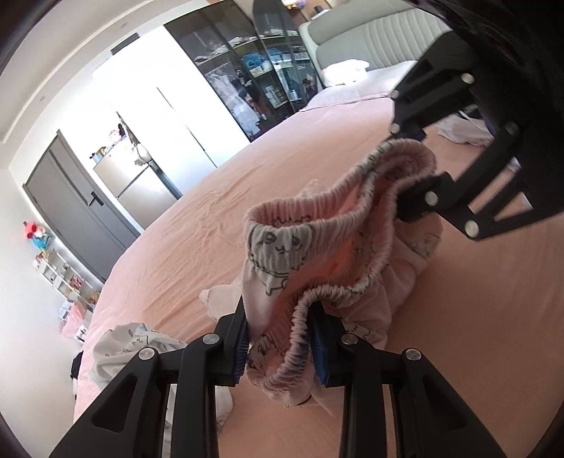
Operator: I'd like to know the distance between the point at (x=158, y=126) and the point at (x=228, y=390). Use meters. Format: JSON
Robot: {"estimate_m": 1.877}
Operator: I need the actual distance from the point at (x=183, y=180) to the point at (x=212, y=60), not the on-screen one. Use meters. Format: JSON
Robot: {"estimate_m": 1.164}
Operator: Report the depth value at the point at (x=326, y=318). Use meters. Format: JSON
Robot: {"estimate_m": 0.087}
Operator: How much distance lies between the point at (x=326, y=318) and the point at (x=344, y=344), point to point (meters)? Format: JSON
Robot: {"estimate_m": 0.017}
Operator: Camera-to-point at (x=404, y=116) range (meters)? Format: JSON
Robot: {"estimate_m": 0.100}
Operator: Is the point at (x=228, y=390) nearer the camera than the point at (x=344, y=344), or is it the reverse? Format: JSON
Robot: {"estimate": "point at (x=344, y=344)"}
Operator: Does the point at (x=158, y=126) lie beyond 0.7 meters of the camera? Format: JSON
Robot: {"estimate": true}
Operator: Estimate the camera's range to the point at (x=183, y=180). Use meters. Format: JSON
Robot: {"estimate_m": 1.683}
